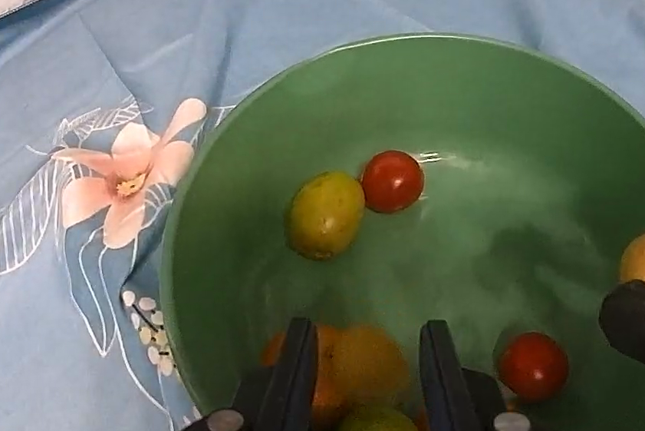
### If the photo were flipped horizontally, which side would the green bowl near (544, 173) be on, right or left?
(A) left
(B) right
A

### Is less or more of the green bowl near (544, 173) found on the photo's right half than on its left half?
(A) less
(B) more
B

